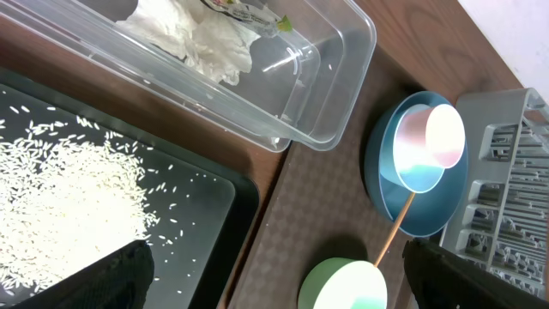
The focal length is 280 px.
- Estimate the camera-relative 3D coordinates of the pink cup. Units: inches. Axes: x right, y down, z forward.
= (7.0, -0.7, 12.5)
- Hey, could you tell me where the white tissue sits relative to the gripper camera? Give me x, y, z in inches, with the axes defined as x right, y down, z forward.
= (-2.6, -4.1, 9.5)
